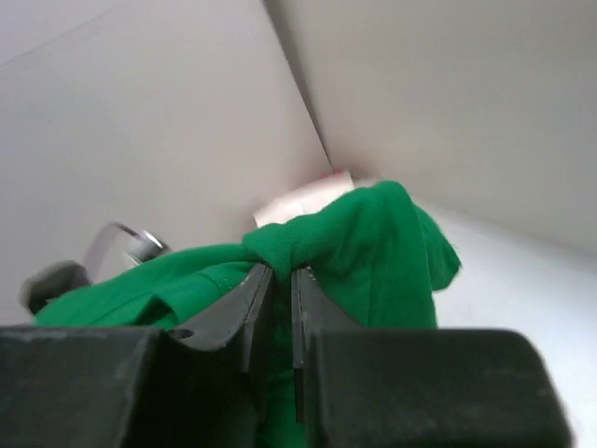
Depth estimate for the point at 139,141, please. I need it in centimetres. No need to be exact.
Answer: In camera coordinates, the point at 139,141 has a depth of 74 centimetres.
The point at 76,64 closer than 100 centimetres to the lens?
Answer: Yes
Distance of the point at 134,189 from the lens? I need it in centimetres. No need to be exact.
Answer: The photo places the point at 134,189 at a depth of 76 centimetres.
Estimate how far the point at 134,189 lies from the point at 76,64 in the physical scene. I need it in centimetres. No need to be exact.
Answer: Measured point to point, the point at 76,64 and the point at 134,189 are 25 centimetres apart.
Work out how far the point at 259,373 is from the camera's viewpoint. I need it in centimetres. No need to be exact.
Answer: Measured from the camera, the point at 259,373 is 10 centimetres away.
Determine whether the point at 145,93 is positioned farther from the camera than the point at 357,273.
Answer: Yes
